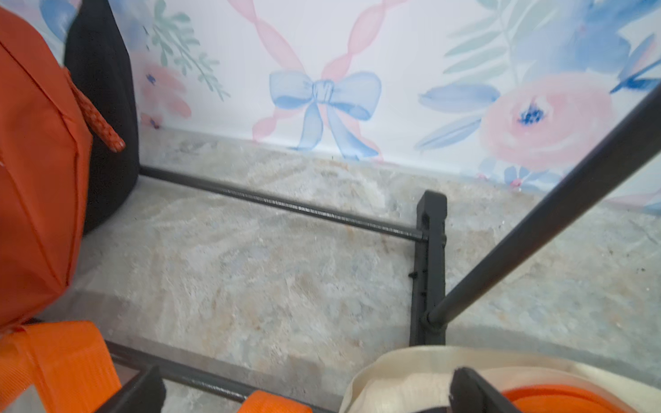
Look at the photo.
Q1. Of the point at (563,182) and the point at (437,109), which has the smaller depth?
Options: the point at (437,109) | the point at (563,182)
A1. the point at (563,182)

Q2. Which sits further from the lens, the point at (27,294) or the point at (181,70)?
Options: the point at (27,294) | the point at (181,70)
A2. the point at (181,70)

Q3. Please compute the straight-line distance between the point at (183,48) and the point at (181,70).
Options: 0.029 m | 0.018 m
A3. 0.029 m

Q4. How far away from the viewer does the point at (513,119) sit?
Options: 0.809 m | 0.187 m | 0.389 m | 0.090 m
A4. 0.389 m

